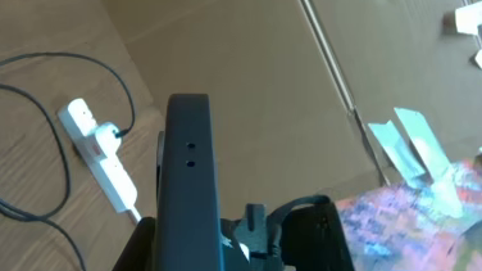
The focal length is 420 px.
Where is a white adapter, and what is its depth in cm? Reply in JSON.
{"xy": [96, 141], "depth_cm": 66.5}
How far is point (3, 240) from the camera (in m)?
0.481
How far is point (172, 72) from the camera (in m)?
1.040
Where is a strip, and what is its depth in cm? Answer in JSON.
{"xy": [385, 130], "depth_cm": 100.0}
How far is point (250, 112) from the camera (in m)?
1.034
